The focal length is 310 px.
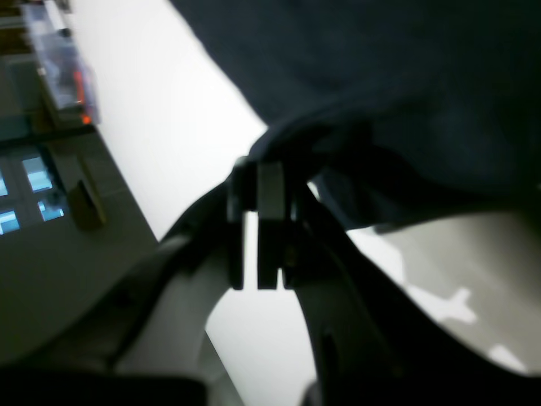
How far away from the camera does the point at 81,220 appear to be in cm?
206.3

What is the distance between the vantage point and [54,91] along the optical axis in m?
0.601

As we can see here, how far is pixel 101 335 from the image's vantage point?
53 millimetres

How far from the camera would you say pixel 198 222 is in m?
0.084

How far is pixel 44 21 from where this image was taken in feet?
1.744

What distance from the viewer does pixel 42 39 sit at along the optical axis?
1.763 ft

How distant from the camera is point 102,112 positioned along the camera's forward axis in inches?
22.02

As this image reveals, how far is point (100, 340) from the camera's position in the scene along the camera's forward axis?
0.171 ft

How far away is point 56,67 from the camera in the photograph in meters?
0.554
